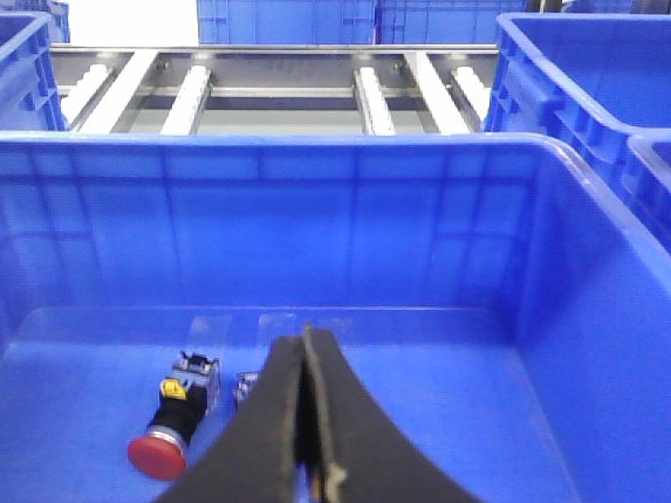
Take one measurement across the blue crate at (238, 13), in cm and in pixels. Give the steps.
Actual size ≈ 40.0 cm
Edges: (198, 13), (374, 13)
Size in the image = 374 - 198 = 176 px
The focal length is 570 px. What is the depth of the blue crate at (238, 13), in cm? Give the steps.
Distance = focal length × actual size / size in the image = 570 × 40.0 / 176 = 129.5 cm
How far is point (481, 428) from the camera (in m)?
0.392
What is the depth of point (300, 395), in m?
0.091
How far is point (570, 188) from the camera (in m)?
0.365
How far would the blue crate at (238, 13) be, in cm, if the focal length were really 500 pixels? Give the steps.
Distance = focal length × actual size / size in the image = 500 × 40.0 / 176 = 113.6 cm
